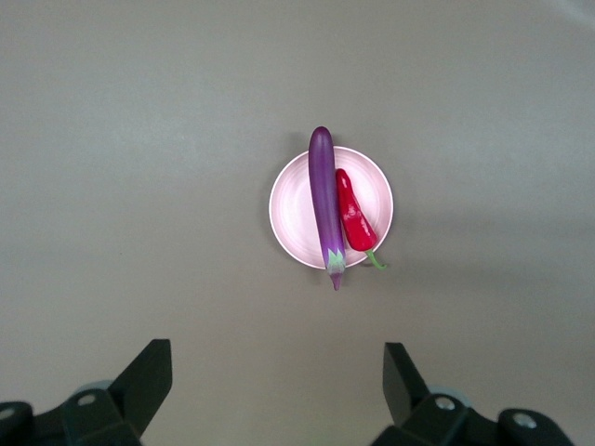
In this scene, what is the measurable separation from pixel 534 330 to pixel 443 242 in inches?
9.26

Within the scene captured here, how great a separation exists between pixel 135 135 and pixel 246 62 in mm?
214

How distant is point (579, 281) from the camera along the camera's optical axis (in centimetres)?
62.3

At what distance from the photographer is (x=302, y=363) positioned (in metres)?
0.642

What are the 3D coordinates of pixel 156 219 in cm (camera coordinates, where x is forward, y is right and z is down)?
(60.1, -24.0, -1.2)

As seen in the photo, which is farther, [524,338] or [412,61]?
[524,338]

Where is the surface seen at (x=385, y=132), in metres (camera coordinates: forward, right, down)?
(0.584, 0.138, -0.154)

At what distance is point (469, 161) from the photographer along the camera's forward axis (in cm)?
59.2

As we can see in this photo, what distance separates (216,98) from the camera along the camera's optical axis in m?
0.573

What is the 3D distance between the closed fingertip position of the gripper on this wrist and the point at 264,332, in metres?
0.487

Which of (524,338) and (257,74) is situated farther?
(524,338)

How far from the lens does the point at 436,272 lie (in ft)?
2.033

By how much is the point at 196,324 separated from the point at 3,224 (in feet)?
1.193

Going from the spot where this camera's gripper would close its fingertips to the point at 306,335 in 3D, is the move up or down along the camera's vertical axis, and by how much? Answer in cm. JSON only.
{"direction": "down", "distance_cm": 13.0}

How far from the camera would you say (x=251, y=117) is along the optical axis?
0.578 metres

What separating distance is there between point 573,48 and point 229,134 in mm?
563

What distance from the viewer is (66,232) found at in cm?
60.3

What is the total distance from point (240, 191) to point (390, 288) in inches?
11.97

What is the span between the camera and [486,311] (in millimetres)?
630

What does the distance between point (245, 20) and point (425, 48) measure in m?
0.285

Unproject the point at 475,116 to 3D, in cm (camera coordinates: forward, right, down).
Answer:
(58.2, 28.4, -17.9)

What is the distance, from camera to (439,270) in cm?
61.9

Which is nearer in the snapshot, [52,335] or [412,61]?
[412,61]

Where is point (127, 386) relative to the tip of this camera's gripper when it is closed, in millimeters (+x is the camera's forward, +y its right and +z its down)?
(-50, -45, -11)

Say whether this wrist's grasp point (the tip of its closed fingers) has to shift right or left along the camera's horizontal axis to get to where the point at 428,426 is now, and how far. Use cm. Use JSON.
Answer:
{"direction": "right", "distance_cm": 4.4}
